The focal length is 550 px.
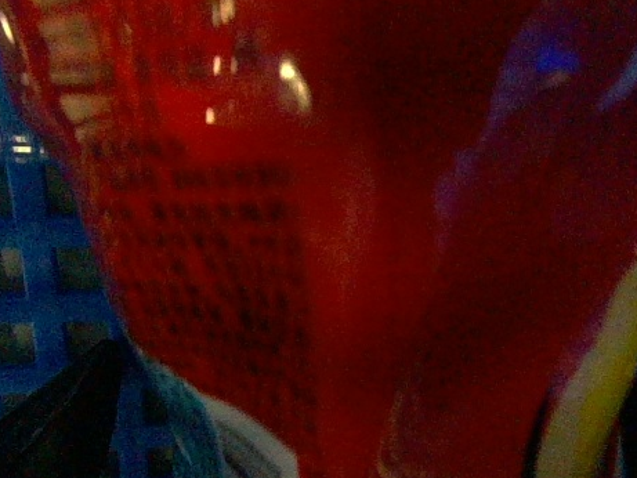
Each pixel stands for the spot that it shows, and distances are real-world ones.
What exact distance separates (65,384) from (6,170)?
0.117ft

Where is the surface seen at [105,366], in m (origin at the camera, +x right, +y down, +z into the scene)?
(-0.036, 0.021, 0.090)

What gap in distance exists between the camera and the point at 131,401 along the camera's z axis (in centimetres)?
10.1

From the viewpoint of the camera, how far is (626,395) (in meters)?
0.09

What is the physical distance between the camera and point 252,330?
69 millimetres

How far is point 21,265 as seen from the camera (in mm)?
92

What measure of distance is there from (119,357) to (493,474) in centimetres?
6.3

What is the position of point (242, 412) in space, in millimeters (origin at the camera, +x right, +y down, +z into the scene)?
(-10, 23, 71)

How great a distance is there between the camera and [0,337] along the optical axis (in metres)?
0.10

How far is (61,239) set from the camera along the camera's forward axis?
91 mm

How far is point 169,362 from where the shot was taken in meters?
0.07

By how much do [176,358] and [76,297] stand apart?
32 mm

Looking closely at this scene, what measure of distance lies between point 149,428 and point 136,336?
0.03 metres

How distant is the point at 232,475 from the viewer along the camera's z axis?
7.4 centimetres

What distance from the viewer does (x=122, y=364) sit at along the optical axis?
9.7 cm

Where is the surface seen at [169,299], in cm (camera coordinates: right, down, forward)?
(-2.0, 0.8, 7.2)

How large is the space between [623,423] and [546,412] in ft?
0.05
